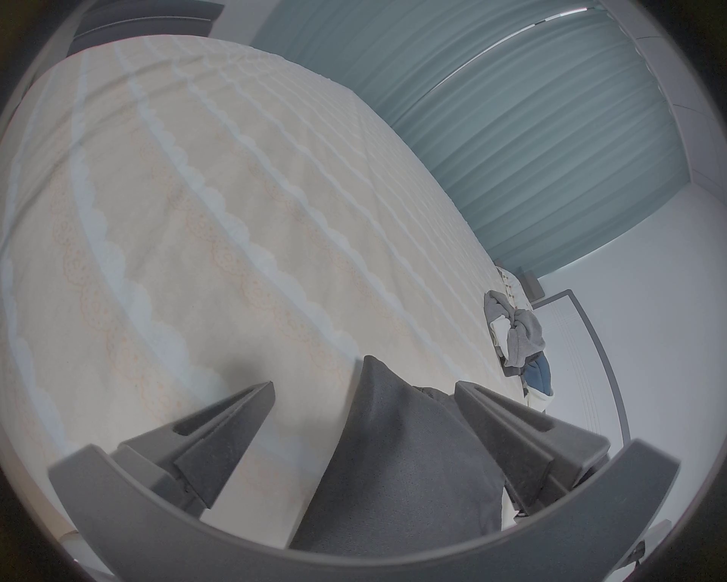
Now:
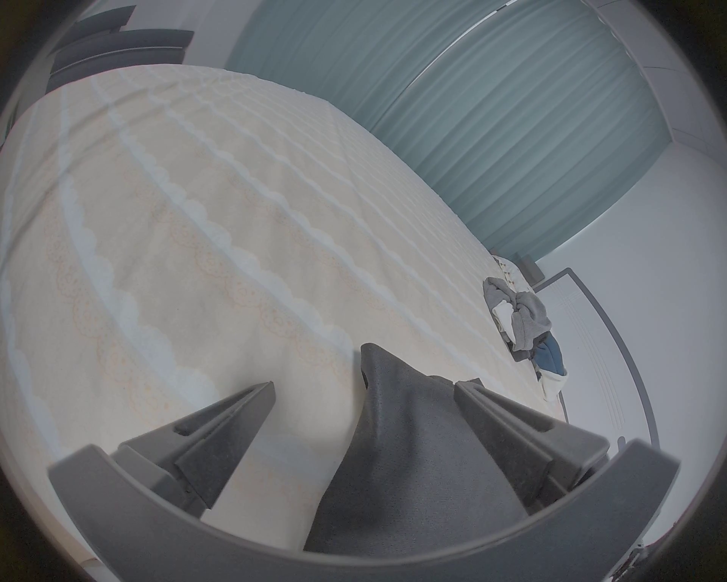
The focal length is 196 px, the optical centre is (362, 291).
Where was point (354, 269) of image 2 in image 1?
[366, 275]
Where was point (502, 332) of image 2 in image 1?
[497, 346]
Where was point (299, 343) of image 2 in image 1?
[310, 347]
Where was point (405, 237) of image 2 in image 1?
[416, 243]
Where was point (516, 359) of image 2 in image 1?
[506, 374]
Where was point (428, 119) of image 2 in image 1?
[450, 122]
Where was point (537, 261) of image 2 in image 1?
[539, 278]
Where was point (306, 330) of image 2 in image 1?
[317, 335]
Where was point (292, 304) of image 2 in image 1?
[305, 307]
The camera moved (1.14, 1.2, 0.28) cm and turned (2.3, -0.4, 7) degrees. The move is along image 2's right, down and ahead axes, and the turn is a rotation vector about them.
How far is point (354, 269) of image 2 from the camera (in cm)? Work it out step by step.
In image 1: (366, 275)
Lens distortion: small
Corrected for the turn = (366, 275) rotated by (-2.3, 0.4, -7) degrees = (366, 282)
Disparity in y = 282 - 269 = 13 px
Pixels from centre = 282 - 291 = -9 px
Depth = (focal length * move down - pixels from centre * move ahead) / disparity = (196 * 1.2 - (-9) * 0.28) / 13 = (235.2 - (-2.52)) / 13 = 237.72 / 13 = 18.3 cm
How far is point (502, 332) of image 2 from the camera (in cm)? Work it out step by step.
In image 1: (497, 346)
Lens distortion: too large to triangulate
Depth ≈ 40.3 cm
